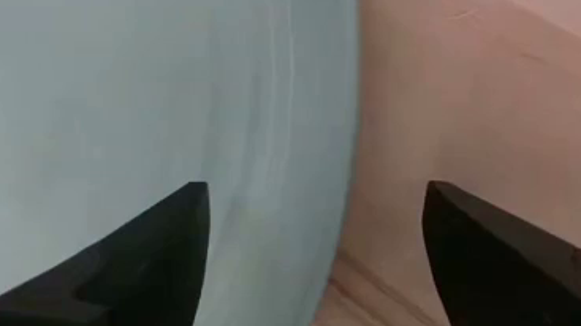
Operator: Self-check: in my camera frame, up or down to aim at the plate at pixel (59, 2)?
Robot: up
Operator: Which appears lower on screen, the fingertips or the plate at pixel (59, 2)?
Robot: the fingertips
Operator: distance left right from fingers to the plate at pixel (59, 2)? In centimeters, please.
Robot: left 7.2
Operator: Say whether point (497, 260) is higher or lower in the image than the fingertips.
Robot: lower
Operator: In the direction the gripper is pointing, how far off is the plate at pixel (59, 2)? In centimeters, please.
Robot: 5.6
